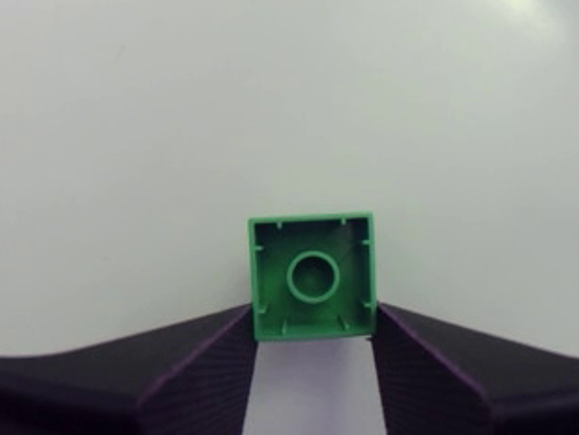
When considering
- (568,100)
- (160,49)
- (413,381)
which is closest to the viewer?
(413,381)

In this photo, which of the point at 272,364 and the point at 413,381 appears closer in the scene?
the point at 413,381

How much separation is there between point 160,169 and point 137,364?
109 mm

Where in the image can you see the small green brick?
(315, 276)

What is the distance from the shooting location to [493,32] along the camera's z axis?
0.438 ft

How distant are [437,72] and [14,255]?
195mm

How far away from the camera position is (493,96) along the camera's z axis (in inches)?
5.21

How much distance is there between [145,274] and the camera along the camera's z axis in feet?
0.500

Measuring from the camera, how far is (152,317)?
0.150m

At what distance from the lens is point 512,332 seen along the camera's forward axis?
125 millimetres

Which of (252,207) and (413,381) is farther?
(252,207)

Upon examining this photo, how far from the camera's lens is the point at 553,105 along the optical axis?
0.418ft

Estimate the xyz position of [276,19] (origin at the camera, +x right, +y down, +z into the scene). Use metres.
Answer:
(-0.006, -0.075, 0.150)

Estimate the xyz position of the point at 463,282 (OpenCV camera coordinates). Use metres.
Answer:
(0.057, 0.022, 0.130)

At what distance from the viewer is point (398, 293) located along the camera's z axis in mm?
134

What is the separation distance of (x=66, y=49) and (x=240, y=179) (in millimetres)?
113

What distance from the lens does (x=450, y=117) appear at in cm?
13.5

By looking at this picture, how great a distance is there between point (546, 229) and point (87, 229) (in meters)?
0.172
